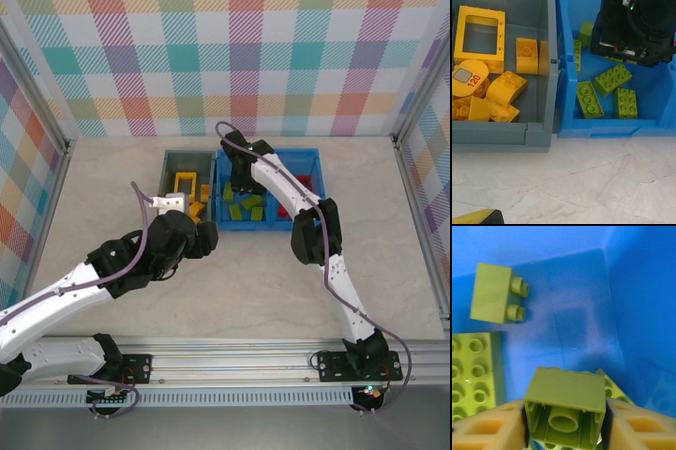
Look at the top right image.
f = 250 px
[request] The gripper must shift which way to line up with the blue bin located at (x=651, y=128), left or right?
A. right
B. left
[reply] A. right
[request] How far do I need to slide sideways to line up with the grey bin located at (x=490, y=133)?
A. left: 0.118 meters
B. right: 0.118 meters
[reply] A. left: 0.118 meters
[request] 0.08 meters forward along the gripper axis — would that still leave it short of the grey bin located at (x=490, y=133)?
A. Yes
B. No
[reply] A. Yes
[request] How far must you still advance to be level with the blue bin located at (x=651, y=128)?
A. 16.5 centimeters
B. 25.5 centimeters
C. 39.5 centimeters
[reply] B. 25.5 centimeters
